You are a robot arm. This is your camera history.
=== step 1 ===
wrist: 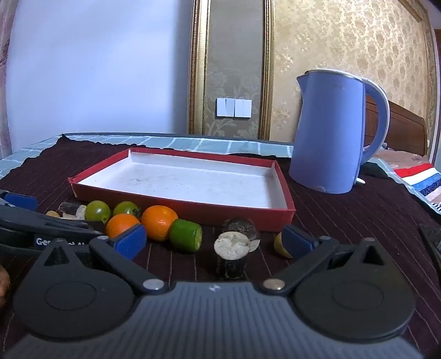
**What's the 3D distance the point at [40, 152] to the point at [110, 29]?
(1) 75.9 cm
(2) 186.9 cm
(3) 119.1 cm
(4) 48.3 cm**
(1)

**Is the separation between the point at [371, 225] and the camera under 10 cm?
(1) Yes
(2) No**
(2)

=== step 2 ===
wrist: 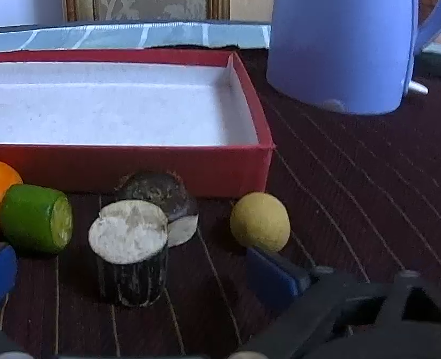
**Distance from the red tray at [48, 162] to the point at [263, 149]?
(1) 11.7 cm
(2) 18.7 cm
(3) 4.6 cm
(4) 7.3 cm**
(1)

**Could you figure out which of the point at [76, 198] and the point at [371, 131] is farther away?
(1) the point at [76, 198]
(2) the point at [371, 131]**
(2)

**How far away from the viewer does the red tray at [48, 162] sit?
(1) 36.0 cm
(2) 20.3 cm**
(2)

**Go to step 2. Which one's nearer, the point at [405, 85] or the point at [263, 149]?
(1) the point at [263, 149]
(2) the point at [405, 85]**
(1)

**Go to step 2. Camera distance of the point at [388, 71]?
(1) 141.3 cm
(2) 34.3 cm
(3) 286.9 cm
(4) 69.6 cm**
(2)

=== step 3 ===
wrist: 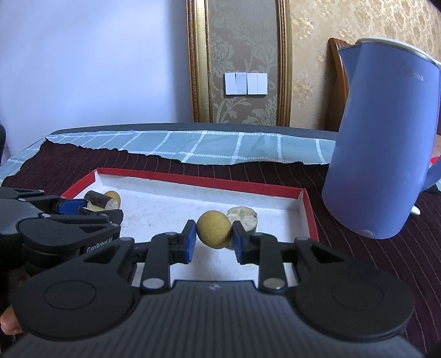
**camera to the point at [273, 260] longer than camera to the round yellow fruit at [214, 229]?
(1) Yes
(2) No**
(2)

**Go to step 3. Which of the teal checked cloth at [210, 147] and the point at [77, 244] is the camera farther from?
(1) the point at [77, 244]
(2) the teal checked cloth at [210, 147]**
(2)

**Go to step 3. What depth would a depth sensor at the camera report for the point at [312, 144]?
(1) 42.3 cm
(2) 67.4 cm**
(1)

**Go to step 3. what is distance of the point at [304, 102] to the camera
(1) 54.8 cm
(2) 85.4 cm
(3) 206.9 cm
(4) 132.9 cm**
(2)

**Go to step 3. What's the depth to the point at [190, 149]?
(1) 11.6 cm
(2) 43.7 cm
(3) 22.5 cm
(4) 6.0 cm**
(2)

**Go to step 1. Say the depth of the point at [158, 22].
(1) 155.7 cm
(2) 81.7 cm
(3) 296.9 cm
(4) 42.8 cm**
(2)

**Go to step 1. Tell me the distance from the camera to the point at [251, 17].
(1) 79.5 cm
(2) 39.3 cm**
(1)

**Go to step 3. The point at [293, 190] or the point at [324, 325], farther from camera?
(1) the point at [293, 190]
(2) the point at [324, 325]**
(1)

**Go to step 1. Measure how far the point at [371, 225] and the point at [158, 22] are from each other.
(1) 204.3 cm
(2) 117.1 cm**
(2)

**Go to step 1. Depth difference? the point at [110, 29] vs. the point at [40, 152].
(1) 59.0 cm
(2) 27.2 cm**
(2)

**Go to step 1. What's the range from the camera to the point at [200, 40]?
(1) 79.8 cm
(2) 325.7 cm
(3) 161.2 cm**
(1)

